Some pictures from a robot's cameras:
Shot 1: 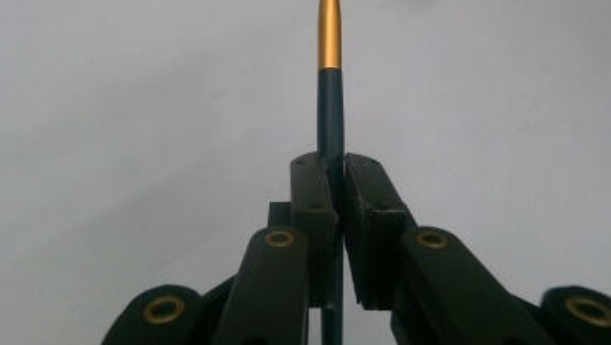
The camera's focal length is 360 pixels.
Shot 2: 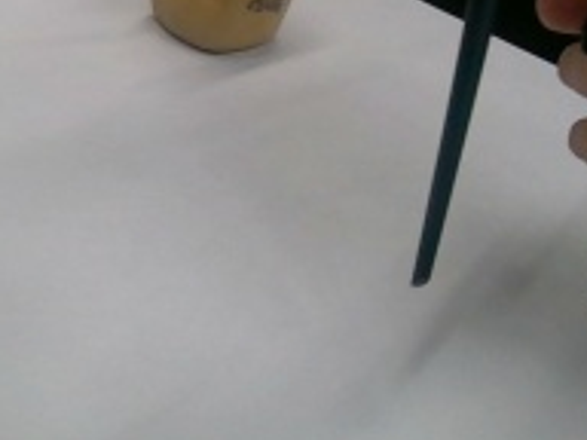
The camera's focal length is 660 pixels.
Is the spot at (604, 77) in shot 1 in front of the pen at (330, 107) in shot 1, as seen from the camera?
no
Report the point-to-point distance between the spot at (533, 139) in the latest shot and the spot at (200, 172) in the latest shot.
22 cm
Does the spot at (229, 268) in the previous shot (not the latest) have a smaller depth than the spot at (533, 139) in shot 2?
yes
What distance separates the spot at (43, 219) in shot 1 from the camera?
15 cm
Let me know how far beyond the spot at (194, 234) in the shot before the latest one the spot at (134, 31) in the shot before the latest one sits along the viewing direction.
4 cm
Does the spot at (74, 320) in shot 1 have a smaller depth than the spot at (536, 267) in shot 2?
yes
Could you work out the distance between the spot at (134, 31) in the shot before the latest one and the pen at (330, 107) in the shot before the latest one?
16 cm
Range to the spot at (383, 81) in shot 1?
21 cm
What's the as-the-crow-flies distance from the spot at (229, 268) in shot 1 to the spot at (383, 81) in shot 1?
14 cm
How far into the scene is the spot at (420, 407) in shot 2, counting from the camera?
23 cm
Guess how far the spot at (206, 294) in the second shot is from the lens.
23 cm
